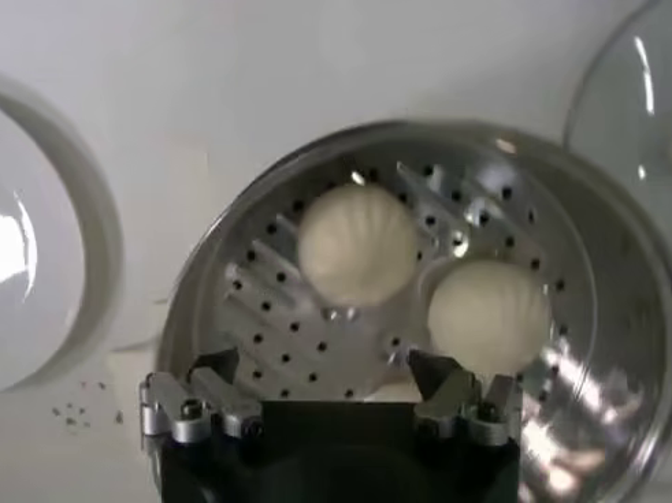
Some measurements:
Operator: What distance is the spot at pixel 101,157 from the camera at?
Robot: Around 0.412 metres
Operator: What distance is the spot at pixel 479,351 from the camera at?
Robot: Around 0.283 metres
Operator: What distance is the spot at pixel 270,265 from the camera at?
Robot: Around 0.304 metres
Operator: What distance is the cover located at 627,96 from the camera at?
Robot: Around 0.437 metres
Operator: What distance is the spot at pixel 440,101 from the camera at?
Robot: Around 0.425 metres
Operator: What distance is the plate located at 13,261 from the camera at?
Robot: Around 0.426 metres
